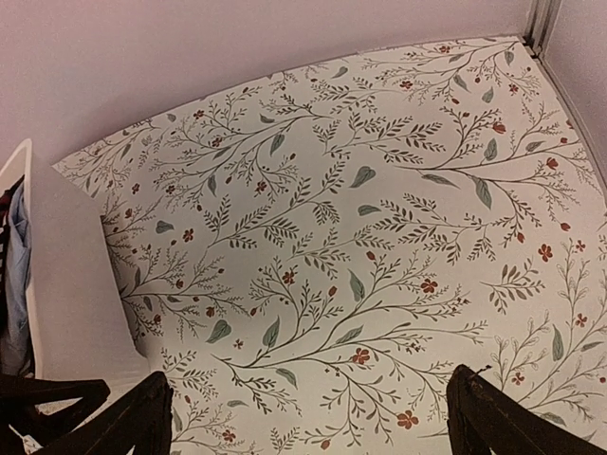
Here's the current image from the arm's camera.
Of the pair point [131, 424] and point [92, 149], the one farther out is point [92, 149].
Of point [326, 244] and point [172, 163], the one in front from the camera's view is point [326, 244].
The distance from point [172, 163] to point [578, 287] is 52 cm.
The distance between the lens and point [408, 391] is 25 cm.
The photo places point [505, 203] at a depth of 29 cm.
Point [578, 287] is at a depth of 23 cm.
